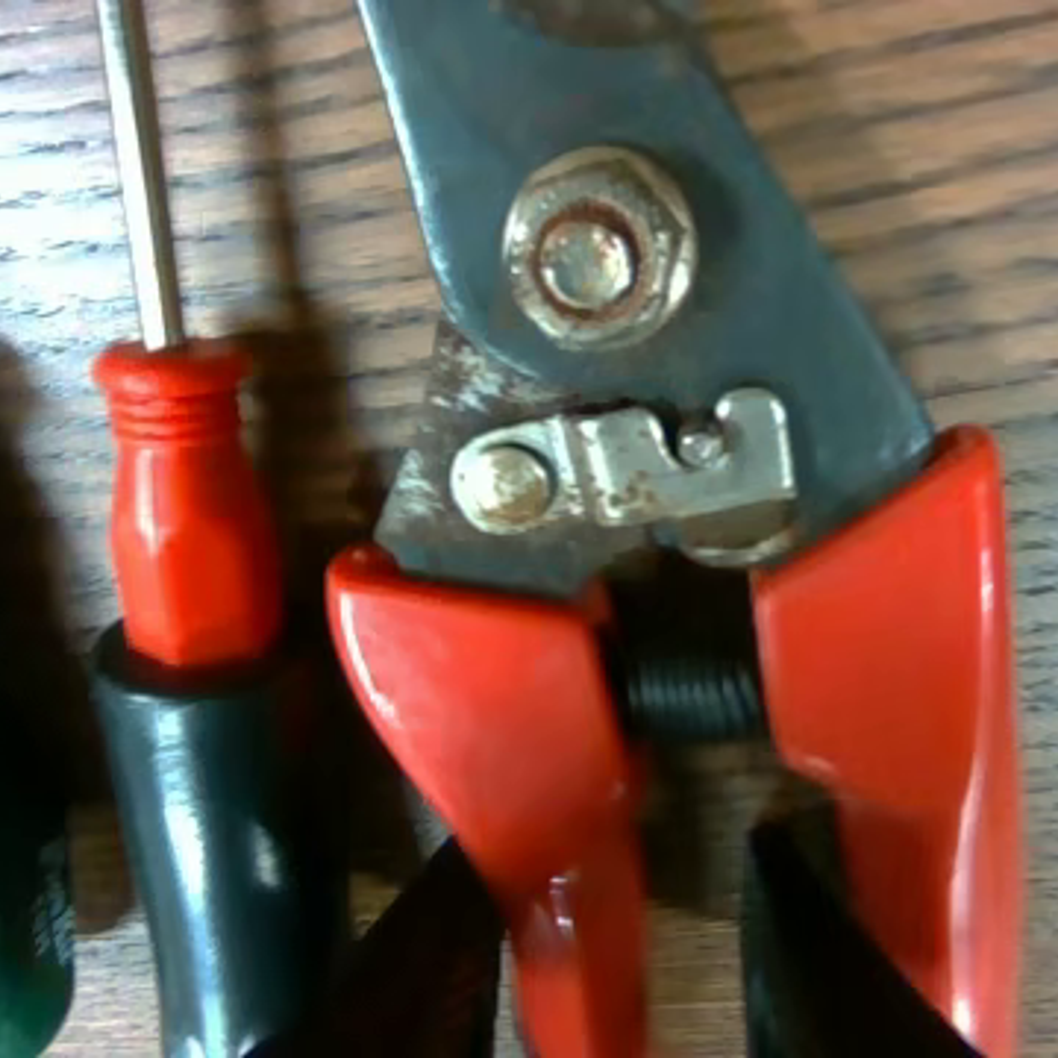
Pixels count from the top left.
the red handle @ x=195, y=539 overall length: 24 millimeters
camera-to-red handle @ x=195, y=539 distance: 70 millimeters
